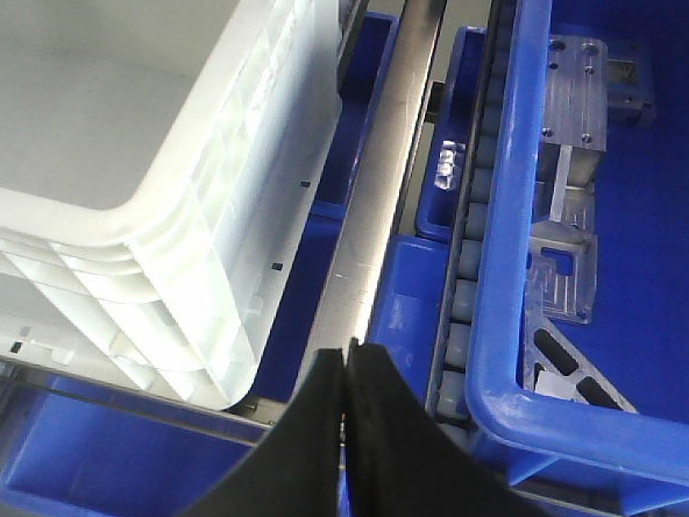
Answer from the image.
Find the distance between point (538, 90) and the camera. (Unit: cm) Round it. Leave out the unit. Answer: 30
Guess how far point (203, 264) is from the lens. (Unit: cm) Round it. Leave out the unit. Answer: 24
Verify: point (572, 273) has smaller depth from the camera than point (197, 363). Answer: no
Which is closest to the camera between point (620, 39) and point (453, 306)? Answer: point (453, 306)
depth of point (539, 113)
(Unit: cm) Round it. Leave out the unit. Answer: 29
